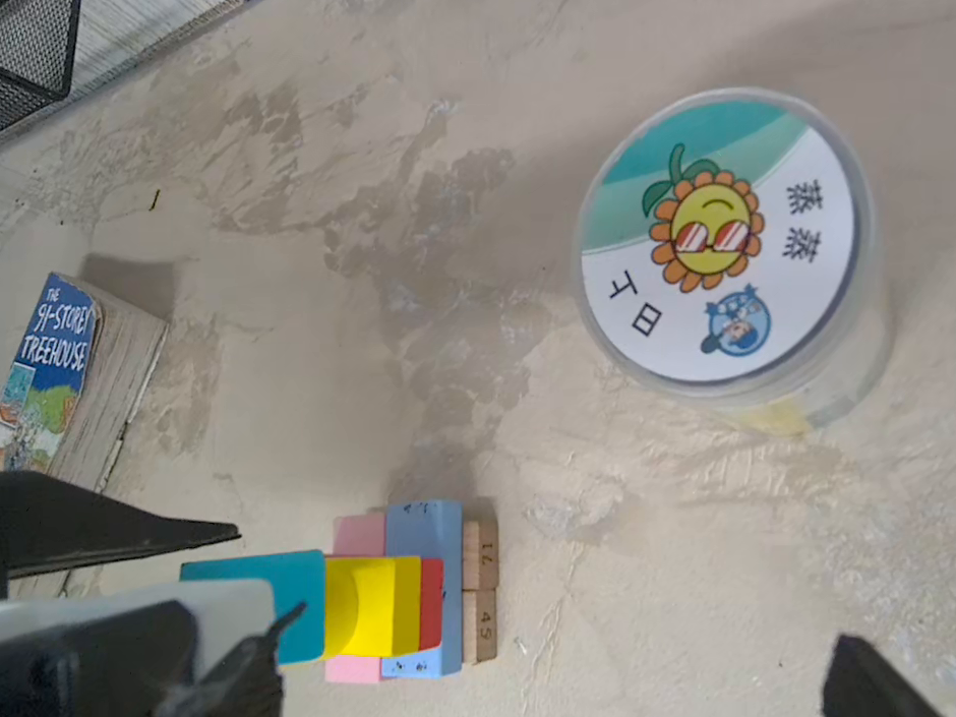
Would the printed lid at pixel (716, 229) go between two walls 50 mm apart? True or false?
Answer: false
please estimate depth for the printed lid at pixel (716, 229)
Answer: I'd estimate 186 mm.
